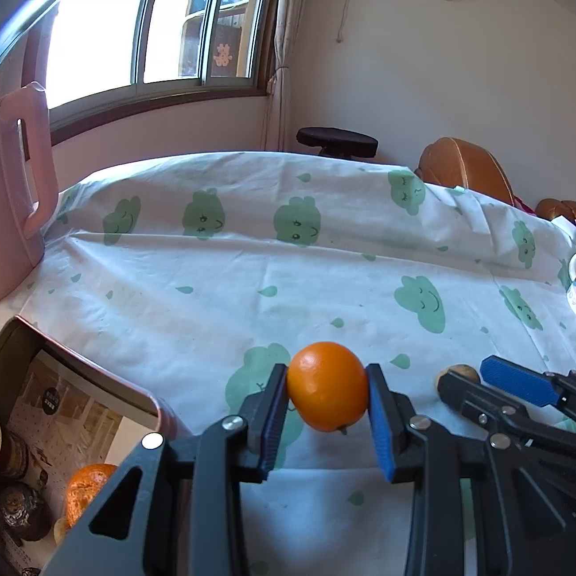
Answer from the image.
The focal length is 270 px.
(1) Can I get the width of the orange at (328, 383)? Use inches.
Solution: Approximately 1.3 inches
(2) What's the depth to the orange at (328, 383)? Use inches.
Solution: Approximately 3.9 inches
